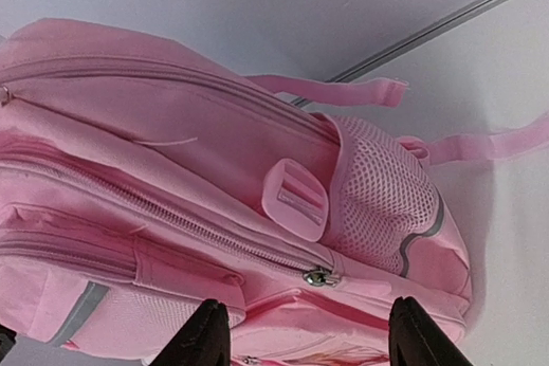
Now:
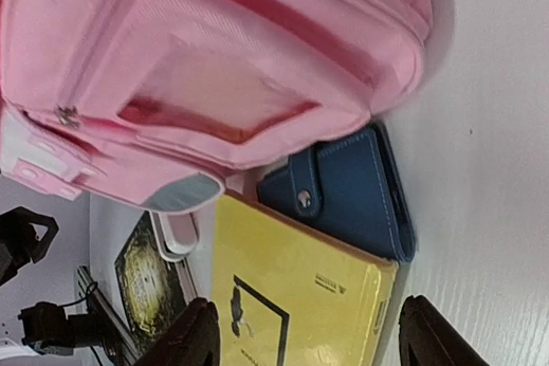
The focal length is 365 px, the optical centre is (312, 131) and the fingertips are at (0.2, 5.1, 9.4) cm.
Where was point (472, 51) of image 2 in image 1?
[496, 315]
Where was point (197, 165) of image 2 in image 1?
out of view
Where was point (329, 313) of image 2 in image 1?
out of view
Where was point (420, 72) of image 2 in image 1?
[463, 335]
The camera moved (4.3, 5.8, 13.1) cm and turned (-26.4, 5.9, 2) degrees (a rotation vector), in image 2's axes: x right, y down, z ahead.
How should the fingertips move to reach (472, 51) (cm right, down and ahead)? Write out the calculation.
Match in image 1: (496, 315)
Lens distortion: too large to triangulate
Depth ~ 17.2 cm
Right of the camera ~ 8.2 cm
Down from the camera ~ -4.1 cm
From the fingertips = (right, down, depth) - fingertips = (8.2, -4.1, 17.2) - (0.2, 5.1, 9.4) = (8.0, -9.2, 7.8) cm
Is that point where the fingertips would close? no
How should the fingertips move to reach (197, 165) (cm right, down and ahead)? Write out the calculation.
Match in image 1: out of view, so can't triangulate
Depth ~ 21.2 cm
Right of the camera ~ -7.0 cm
Down from the camera ~ 2.1 cm
From the fingertips = (right, down, depth) - fingertips = (-7.0, 2.1, 21.2) - (0.2, 5.1, 9.4) = (-7.2, -3.0, 11.8) cm
Is that point where the fingertips would close? no
